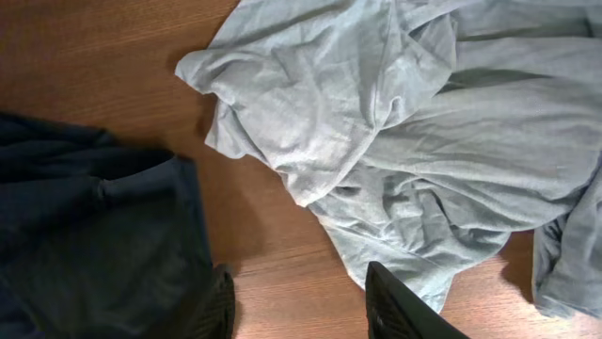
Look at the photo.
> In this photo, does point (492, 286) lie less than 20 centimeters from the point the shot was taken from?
No
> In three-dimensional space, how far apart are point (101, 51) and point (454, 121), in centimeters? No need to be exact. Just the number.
36
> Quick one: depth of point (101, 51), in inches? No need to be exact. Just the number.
12
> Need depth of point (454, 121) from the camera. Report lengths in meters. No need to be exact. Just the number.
0.29
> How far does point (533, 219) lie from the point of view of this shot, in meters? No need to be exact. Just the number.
0.29
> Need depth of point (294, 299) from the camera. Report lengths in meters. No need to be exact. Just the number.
0.33
